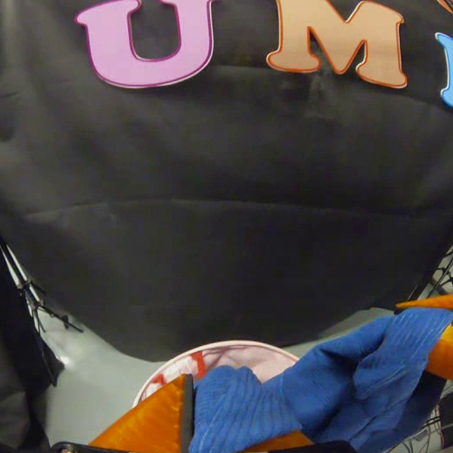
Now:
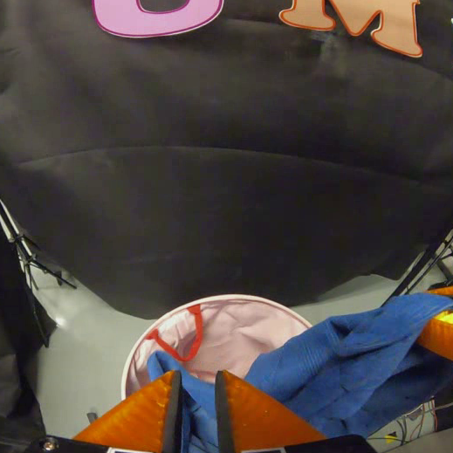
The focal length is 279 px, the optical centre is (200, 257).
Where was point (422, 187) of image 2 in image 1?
[414, 220]
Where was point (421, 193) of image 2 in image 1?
[413, 226]
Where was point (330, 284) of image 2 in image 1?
[330, 321]
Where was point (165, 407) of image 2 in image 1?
on the gripper
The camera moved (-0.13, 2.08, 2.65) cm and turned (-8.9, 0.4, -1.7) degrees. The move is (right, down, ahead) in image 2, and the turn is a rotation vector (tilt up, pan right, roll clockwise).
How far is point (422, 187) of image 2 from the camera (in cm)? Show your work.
In image 1: (414, 220)
Lens distortion: too large to triangulate
Depth: about 48.7 cm
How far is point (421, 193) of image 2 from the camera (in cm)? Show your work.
In image 1: (413, 226)
Lens distortion: too large to triangulate
Depth: about 49.4 cm
